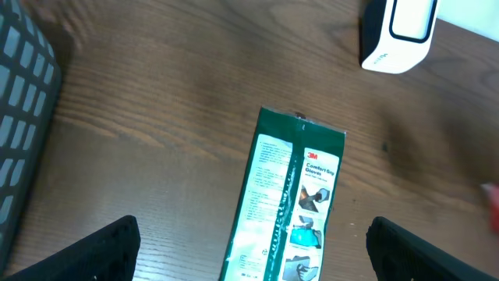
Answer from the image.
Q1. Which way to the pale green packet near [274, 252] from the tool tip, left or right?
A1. Right.

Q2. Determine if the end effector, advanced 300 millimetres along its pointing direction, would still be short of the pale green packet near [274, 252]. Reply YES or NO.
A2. NO.

